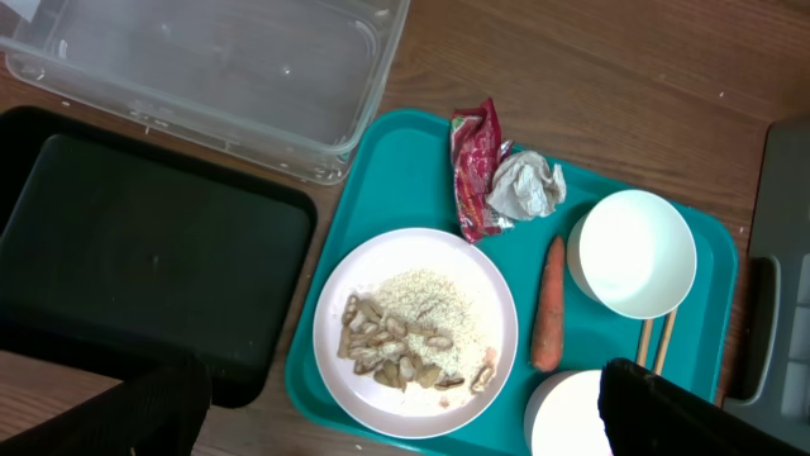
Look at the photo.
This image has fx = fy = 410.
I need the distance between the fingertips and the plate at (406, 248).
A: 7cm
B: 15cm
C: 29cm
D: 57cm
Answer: C
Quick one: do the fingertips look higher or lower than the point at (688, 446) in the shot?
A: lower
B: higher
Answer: B
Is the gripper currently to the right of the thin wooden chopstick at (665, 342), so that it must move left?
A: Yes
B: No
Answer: B
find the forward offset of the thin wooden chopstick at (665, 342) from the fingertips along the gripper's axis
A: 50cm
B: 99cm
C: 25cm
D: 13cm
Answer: C
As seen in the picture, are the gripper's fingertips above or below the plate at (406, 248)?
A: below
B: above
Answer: A
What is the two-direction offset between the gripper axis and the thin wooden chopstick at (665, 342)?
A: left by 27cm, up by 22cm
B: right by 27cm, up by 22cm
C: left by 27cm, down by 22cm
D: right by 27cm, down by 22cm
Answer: D
